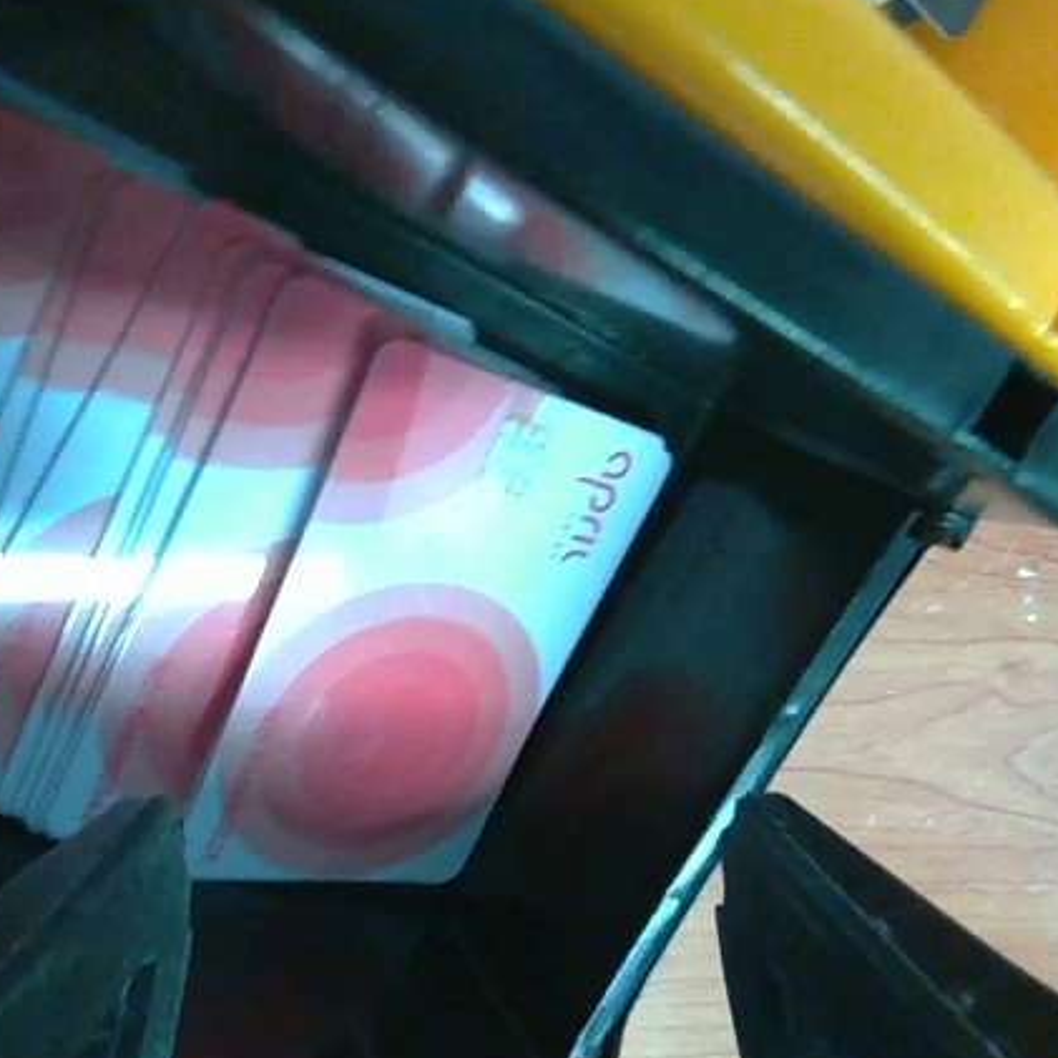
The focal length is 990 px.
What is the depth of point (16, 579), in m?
0.12
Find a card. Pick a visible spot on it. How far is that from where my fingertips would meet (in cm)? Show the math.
Where the fingertips would meet: at (450, 855), depth ≈ 9.5 cm
Card: at (481, 503), depth ≈ 14.0 cm
Forward = object depth - fingertip depth = 14.0 - 9.5 = 4.5 cm
Right of the fingertips ≈ 0.5 cm
Down from the fingertips ≈ -3.4 cm
Total distance = √(forward² + right² + down²) = √(4.5² + 0.5² + (-3.4)²) = 5.7 cm
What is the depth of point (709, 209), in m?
0.07
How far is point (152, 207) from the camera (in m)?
0.11
